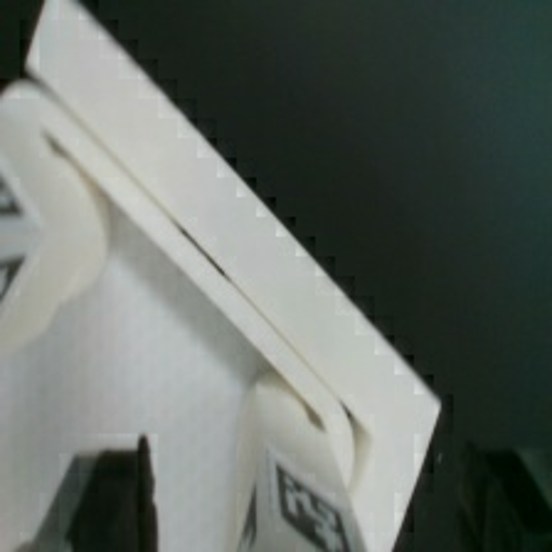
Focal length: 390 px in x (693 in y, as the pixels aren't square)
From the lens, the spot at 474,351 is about 18.4 cm away.
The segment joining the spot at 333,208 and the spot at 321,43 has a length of 4.2 cm.
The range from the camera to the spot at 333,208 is 17.6 cm.
